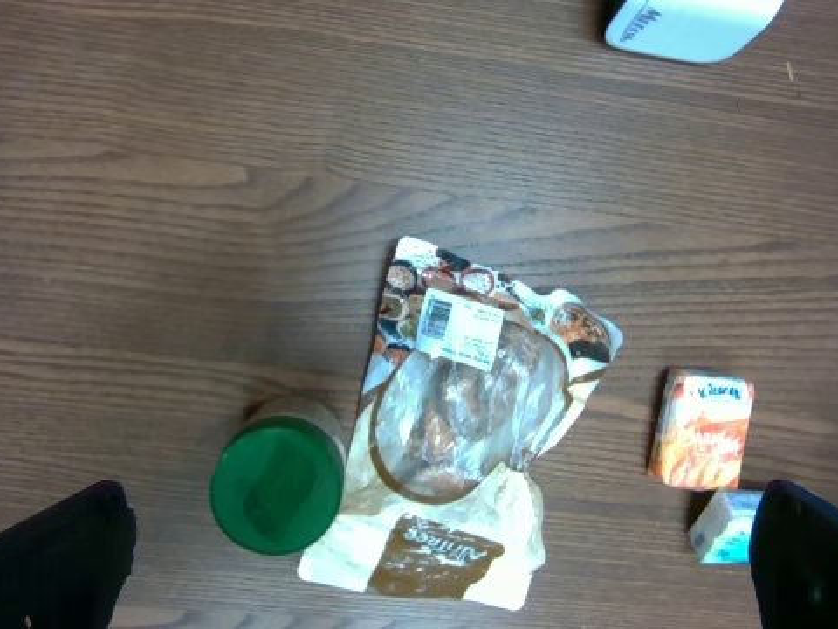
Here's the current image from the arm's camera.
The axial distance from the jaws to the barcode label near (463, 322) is 23.3 centimeters.
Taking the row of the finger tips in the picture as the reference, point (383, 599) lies below it.
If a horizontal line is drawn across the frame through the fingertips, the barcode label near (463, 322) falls above it.
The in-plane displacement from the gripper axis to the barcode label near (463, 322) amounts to 3.0 centimeters to the right and 8.1 centimeters down.
